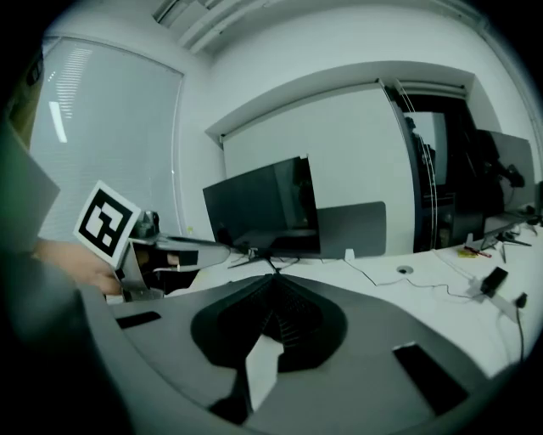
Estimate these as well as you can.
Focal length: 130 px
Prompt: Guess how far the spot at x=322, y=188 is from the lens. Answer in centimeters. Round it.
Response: 73cm

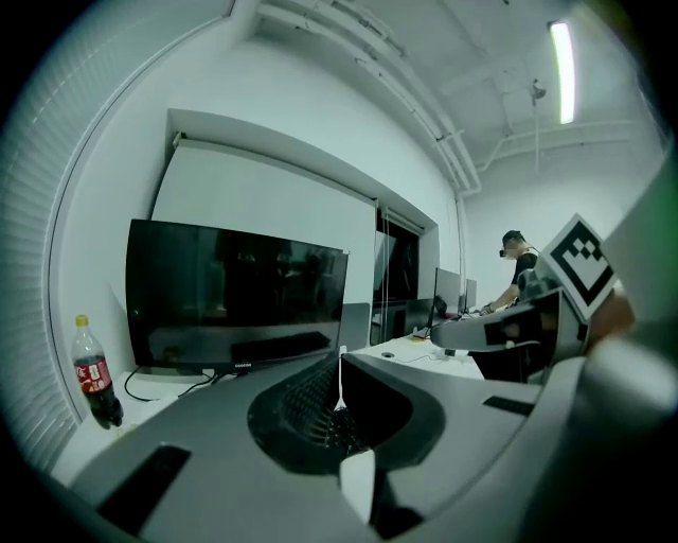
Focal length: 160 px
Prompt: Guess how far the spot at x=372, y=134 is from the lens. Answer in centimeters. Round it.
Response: 100cm

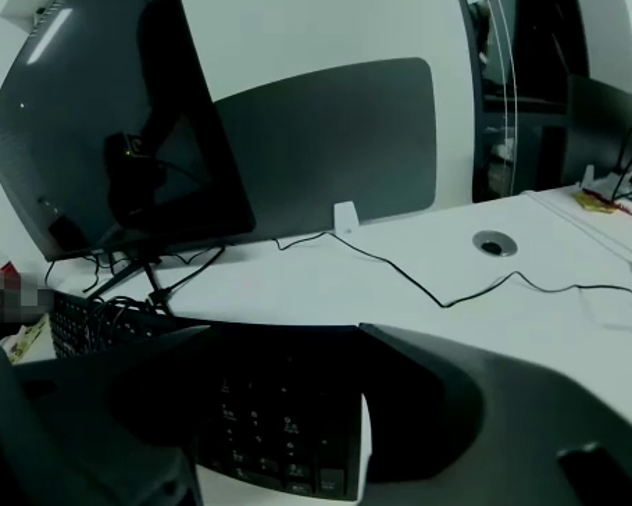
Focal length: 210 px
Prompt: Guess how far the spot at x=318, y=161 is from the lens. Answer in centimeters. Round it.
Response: 29cm

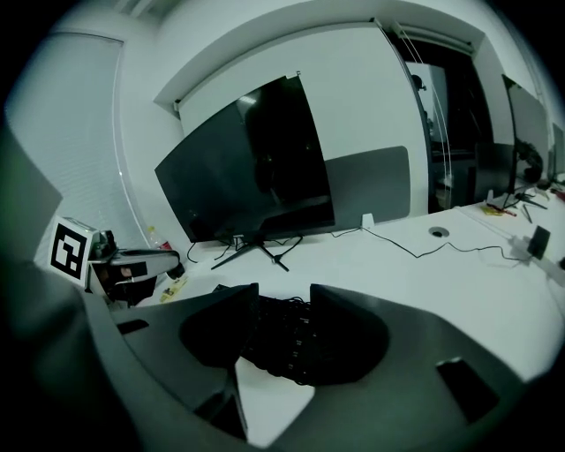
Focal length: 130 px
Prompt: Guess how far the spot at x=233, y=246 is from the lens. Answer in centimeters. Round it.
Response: 62cm

